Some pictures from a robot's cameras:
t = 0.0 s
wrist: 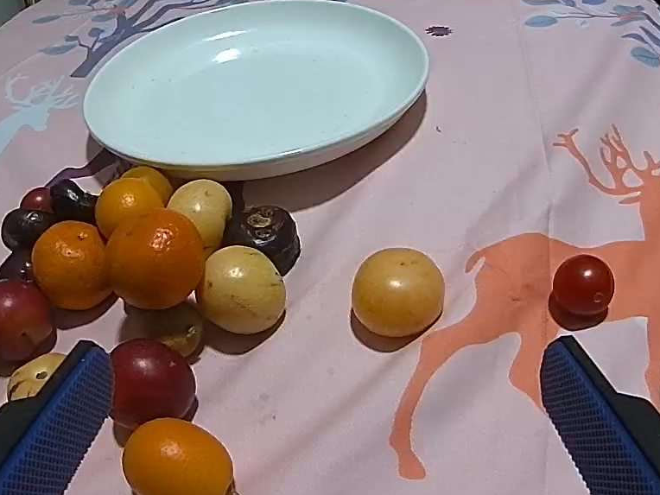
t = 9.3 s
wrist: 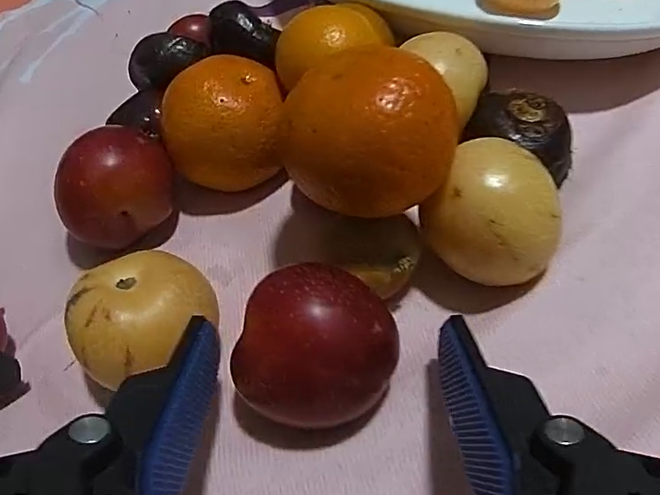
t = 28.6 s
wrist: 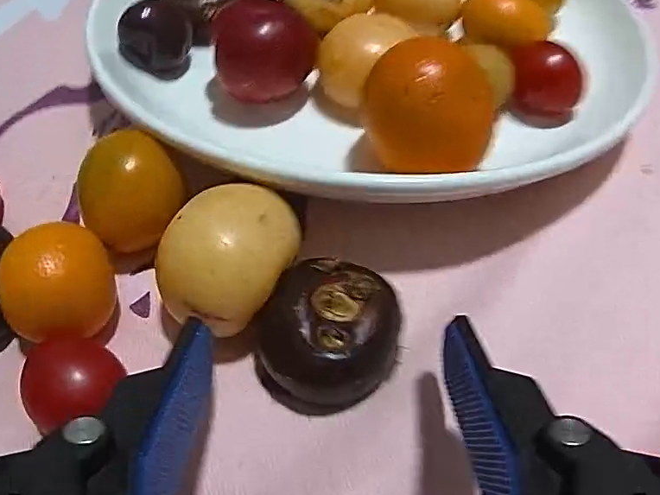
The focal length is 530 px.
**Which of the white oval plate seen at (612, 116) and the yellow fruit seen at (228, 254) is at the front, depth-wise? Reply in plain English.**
Looks like the yellow fruit.

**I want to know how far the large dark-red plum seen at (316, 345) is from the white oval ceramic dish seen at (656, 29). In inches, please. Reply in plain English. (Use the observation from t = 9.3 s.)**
I get 6.8 inches.

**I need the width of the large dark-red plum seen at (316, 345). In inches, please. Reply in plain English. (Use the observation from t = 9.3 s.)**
Best guess: 1.4 inches.

